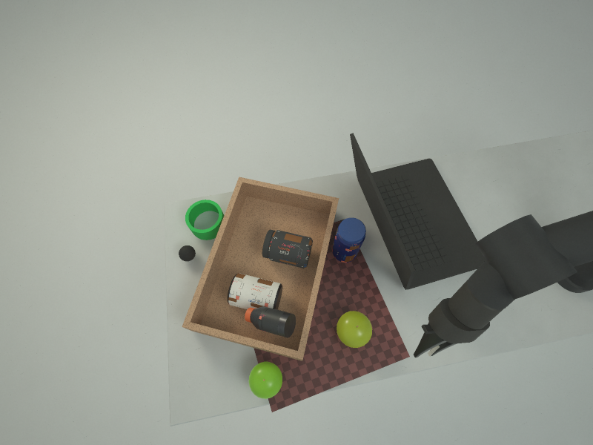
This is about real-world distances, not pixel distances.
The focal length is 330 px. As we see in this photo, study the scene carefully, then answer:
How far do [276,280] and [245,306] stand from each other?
10.8cm

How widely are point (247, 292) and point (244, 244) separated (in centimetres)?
16.0

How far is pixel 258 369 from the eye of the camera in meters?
0.668

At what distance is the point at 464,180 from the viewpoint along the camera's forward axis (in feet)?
3.025

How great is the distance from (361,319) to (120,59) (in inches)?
94.96

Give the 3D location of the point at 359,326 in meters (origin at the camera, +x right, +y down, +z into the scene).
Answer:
(0.133, 0.218, 0.690)

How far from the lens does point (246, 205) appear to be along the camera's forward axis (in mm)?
888

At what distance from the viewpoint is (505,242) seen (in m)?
0.385

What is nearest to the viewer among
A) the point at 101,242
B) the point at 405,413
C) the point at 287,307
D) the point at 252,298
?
the point at 252,298

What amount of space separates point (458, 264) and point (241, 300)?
0.530 metres

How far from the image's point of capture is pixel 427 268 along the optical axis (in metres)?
0.804

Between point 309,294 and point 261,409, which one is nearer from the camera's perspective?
point 309,294

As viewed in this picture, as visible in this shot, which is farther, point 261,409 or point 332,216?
point 261,409

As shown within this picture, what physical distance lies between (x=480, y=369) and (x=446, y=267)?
907 millimetres

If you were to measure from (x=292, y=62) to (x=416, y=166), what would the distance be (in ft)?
5.289

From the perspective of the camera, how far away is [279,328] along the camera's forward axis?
64.8cm

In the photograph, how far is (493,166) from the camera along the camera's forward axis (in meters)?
0.941

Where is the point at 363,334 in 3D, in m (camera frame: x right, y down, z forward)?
(0.140, 0.233, 0.687)

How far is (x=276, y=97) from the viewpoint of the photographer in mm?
2076

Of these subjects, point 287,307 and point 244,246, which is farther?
point 244,246

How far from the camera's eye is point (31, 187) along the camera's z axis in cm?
181.1

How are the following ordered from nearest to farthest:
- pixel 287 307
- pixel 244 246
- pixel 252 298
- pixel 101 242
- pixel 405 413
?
pixel 252 298 → pixel 287 307 → pixel 244 246 → pixel 405 413 → pixel 101 242

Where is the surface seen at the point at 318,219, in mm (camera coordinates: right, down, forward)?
(58, -7, 869)
